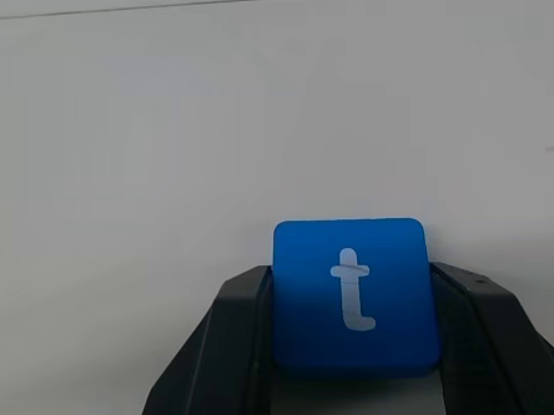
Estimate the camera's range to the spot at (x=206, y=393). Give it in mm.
62 mm
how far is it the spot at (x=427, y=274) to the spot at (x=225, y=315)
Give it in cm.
4.1 cm
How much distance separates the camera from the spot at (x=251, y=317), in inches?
2.8 in
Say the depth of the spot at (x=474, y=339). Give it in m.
0.069 m
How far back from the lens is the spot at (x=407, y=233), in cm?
9.6 cm
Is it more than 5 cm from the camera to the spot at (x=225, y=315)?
Yep
